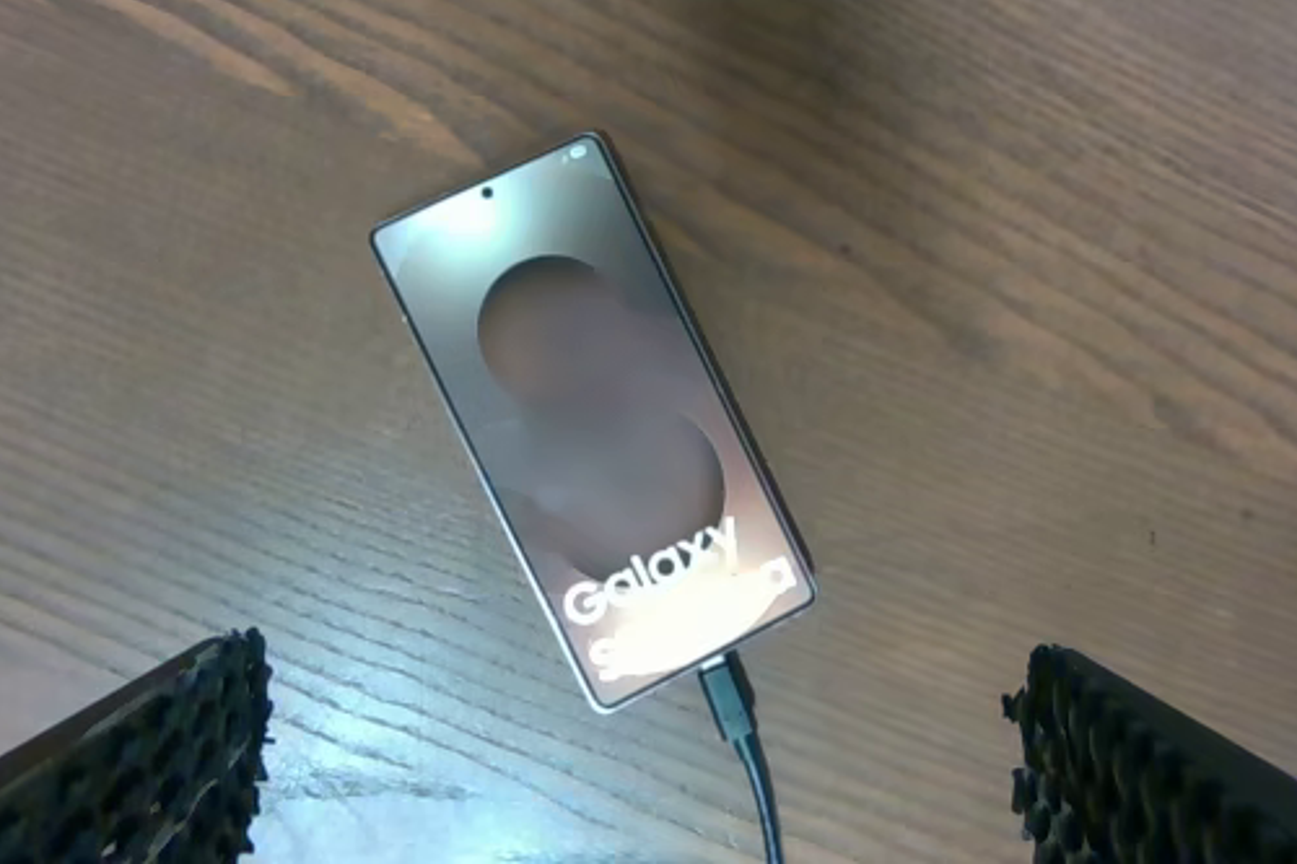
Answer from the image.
Input: Actual length of the phone at (652, 535), please. Give it in mm. Tell me briefly.
Output: I'd put the phone at (652, 535) at 161 millimeters.
Input: Please tell me the depth of the phone at (652, 535) as seen from the camera. Give it in mm. Tell me briefly.
Output: It's about 259 millimeters away.
Input: how wide is the phone at (652, 535), more than 100 millimeters?
Output: No.
